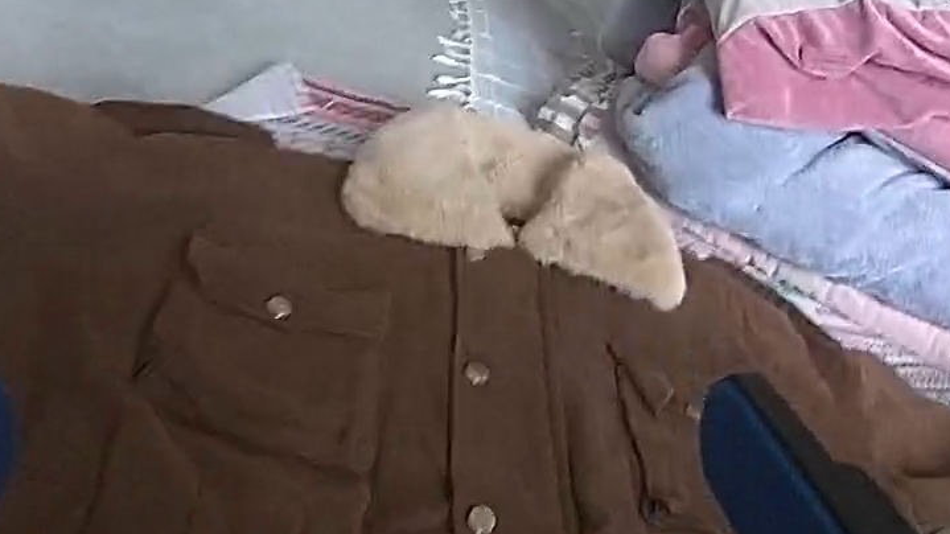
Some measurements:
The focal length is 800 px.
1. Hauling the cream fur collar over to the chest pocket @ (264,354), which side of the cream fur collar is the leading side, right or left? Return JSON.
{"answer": "left"}
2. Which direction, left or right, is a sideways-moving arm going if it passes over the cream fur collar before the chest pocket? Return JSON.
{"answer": "left"}
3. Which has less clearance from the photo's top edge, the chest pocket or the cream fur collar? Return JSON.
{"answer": "the cream fur collar"}
